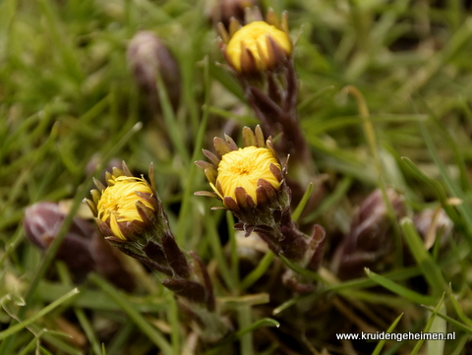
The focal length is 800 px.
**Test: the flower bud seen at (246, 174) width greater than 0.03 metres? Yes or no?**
No.

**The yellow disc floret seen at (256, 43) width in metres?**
0.011 metres.

